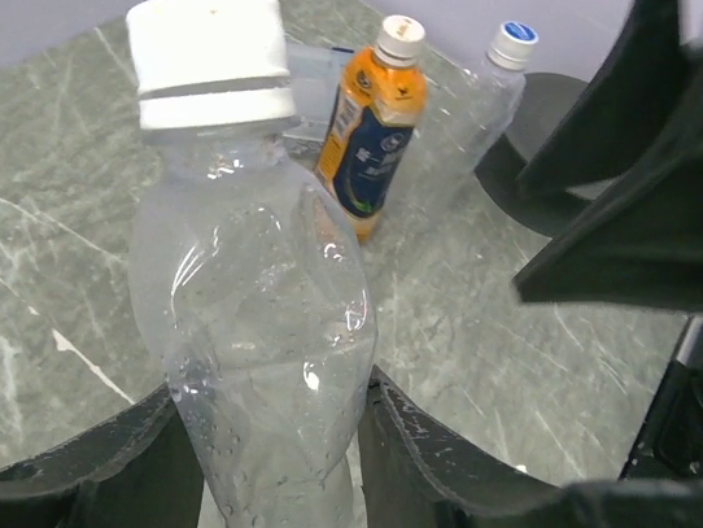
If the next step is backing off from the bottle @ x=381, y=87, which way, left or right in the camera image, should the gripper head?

left

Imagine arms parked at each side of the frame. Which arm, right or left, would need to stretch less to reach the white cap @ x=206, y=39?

left

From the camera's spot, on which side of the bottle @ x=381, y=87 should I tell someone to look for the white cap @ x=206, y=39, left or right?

left

